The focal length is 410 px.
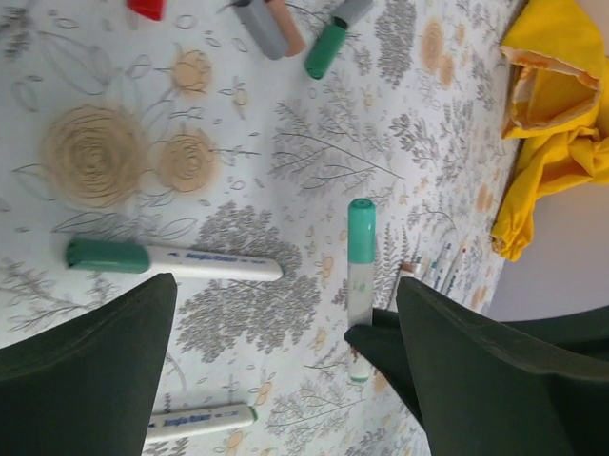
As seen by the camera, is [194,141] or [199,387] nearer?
[194,141]

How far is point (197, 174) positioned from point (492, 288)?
2.150 ft

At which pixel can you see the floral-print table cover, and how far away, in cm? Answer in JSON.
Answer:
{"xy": [422, 123], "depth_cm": 35.8}

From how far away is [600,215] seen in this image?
2.332 ft

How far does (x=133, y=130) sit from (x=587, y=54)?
0.502 meters

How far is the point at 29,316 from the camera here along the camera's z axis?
0.149m

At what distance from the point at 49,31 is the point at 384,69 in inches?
8.65

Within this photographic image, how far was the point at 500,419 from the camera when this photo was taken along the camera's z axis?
77 millimetres

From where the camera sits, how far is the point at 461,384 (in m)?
0.094

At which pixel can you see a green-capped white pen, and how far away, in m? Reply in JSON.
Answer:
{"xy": [173, 261], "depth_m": 0.181}

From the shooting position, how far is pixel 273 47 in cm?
20.1

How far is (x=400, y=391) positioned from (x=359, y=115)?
0.177m

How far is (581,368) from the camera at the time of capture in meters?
0.068

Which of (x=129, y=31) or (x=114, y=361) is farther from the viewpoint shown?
(x=129, y=31)

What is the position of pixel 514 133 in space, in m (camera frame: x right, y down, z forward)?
(0.272, -0.123, 0.536)

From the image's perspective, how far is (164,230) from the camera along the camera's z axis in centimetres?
18.4

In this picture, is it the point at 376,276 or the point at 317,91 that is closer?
the point at 317,91

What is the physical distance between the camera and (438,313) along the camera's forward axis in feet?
0.357

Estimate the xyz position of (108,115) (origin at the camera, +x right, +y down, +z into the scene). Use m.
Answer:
(-0.075, -0.043, 0.154)
